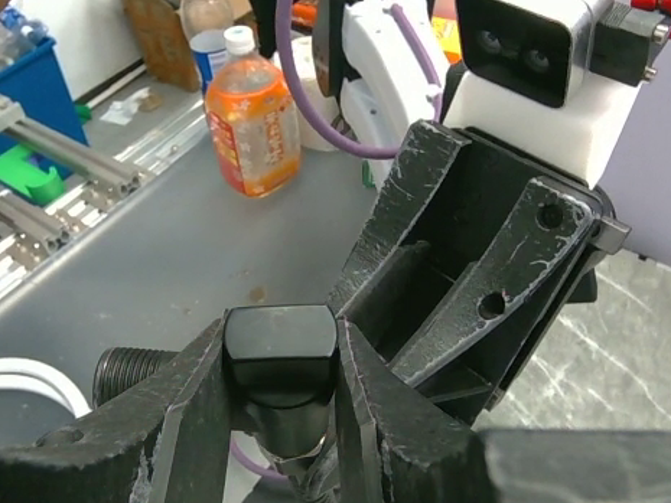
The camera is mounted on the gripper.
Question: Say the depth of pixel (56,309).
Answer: 623 mm

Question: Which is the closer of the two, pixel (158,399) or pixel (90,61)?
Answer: Pixel (158,399)

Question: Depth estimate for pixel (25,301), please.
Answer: 634 mm

